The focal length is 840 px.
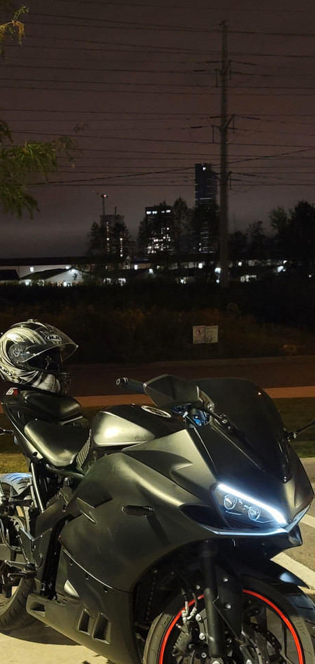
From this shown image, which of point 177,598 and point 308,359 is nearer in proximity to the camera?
point 177,598

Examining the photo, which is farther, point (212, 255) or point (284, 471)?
point (212, 255)

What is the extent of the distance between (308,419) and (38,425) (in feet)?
30.3

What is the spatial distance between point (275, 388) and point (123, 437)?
16.1m

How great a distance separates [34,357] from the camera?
451 cm

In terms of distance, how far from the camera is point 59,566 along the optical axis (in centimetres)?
378

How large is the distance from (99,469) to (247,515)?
733 mm

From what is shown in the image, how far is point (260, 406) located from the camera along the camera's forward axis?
10.7ft

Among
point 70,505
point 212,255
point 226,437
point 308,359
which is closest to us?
point 226,437

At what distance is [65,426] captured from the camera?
166 inches

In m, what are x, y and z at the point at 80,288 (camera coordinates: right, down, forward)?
(-4.33, -2.43, 47.34)

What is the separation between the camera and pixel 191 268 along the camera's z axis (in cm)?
7137

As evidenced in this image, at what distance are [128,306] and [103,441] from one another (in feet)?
113

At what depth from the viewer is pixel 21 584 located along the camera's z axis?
4335mm

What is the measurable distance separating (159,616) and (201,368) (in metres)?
21.6

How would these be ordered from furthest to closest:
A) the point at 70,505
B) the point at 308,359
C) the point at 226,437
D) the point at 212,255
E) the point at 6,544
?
1. the point at 212,255
2. the point at 308,359
3. the point at 6,544
4. the point at 70,505
5. the point at 226,437

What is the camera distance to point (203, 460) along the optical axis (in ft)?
9.84

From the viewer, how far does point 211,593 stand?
299cm

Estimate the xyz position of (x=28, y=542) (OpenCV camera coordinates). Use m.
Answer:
(-0.64, 1.05, 4.16)

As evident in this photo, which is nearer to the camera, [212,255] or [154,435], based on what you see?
[154,435]

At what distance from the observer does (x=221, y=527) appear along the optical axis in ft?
9.65

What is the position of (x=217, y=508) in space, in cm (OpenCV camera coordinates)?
(21, 62, 293)

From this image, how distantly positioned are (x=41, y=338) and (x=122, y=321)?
24156mm
